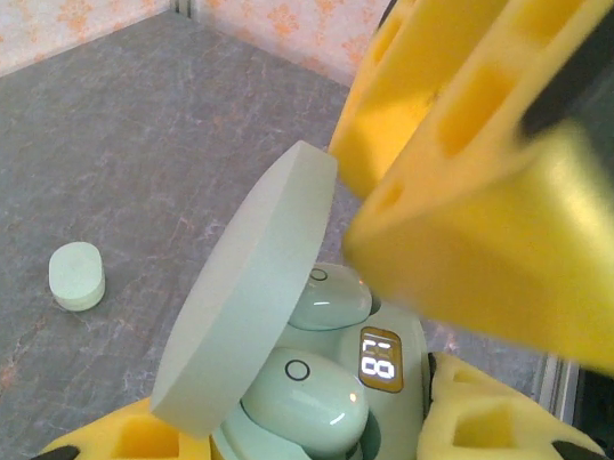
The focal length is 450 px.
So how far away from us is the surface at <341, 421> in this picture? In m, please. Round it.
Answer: about 0.07 meters
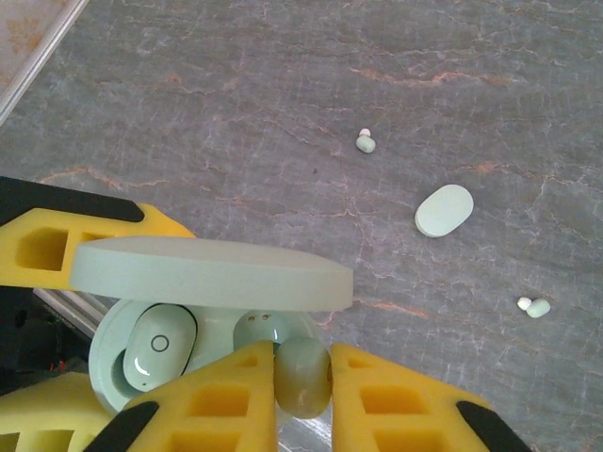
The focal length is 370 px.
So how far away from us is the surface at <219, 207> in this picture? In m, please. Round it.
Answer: about 0.42 meters
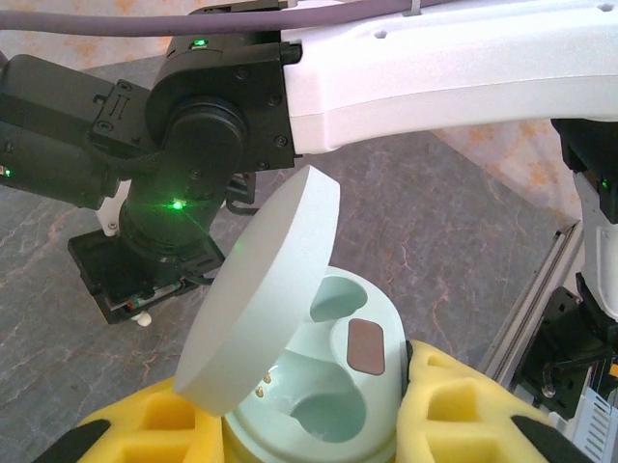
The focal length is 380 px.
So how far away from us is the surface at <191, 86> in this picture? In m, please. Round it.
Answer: about 0.16 meters
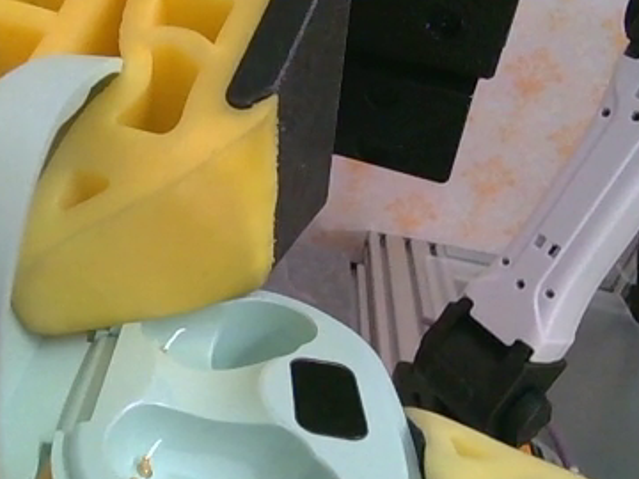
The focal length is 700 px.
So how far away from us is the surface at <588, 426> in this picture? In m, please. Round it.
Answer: about 0.66 meters
